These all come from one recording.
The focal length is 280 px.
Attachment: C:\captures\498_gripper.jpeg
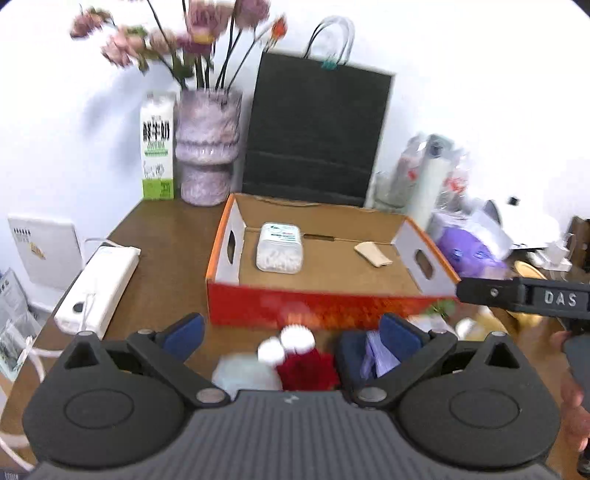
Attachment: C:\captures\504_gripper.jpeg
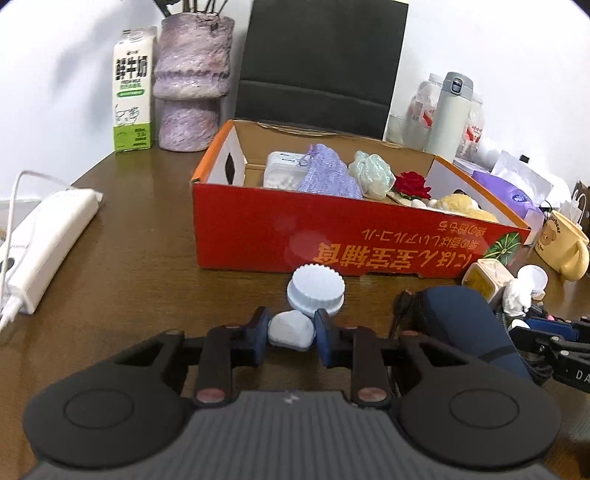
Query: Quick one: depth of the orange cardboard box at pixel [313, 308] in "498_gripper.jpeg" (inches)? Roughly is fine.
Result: Around 11 in.
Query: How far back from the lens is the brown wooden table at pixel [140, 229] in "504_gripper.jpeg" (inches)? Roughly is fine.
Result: Around 9 in.
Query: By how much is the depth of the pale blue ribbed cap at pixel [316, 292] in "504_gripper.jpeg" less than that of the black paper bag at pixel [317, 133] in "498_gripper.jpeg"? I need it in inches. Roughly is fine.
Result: 12 in.
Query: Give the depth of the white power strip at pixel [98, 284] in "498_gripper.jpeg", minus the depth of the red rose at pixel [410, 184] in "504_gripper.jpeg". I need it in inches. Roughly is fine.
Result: -3 in.
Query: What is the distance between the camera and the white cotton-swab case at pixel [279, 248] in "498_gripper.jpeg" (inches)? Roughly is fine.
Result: Around 15 in.
